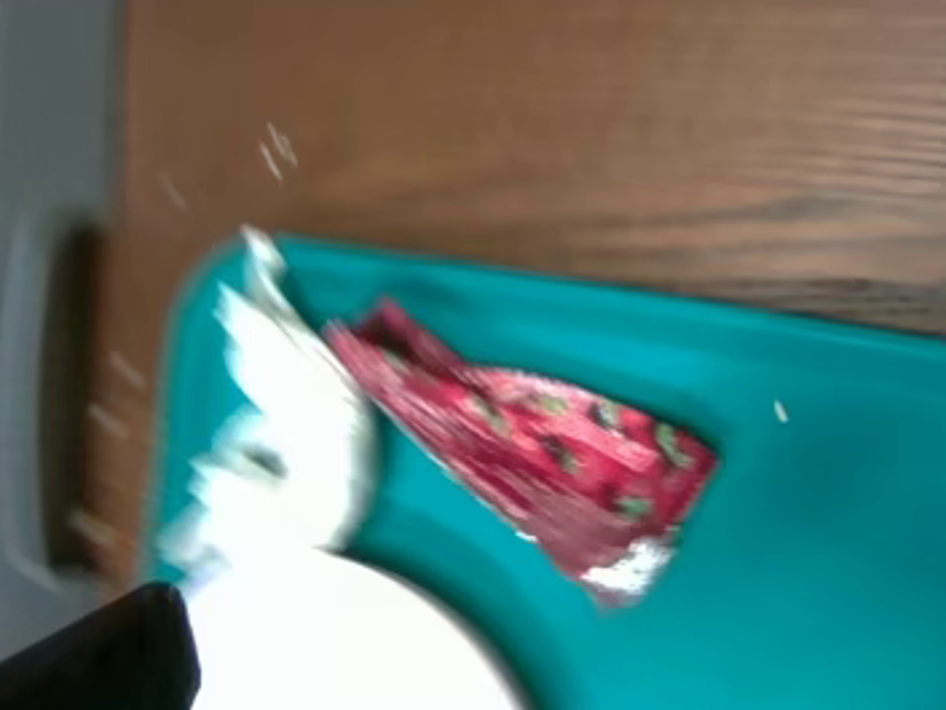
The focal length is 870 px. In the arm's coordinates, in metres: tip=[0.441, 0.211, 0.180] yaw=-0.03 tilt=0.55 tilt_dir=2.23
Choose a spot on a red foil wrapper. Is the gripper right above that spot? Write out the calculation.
Red foil wrapper: pixel (588, 470)
Spot straight below the gripper: (808, 425)
Gap right in the image ≈ -0.068 m
Gap up in the image ≈ -0.017 m
Image right, in the arm's axes = (cos(yaw), sin(yaw)) = (cos(-0.03), sin(-0.03)) = (1.000, -0.030)
Image up, in the arm's axes = (-sin(yaw), cos(yaw)) = (0.030, 1.000)
Move = gap right × image right + gap up × image up = -0.068 × (1.000, -0.030) + (-0.017) × (0.030, 1.000) = (-0.069, -0.015) m
Target = tip + move = (0.441, 0.211) + (-0.069, -0.015) = (0.372, 0.196) m
Length of the move = √((-0.069)² + (-0.015)²) = 0.071 m
Lined up (within 0.02 m)? 0.071 ≥ 0.02, so no
